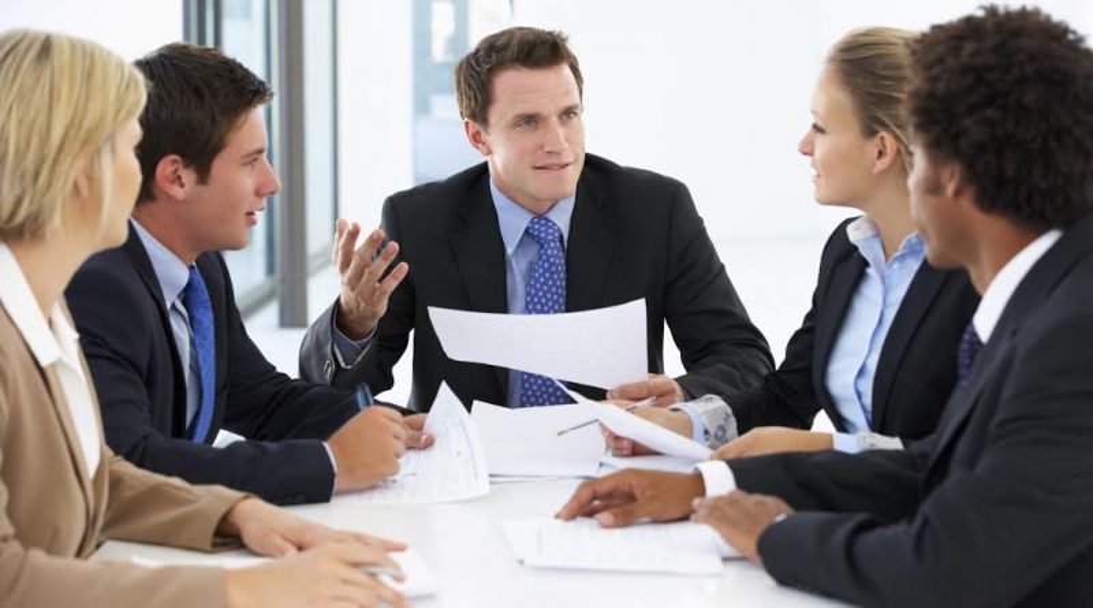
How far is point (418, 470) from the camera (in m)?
2.158
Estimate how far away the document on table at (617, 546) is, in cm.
174.4
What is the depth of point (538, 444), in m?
2.289
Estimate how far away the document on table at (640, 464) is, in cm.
217.6
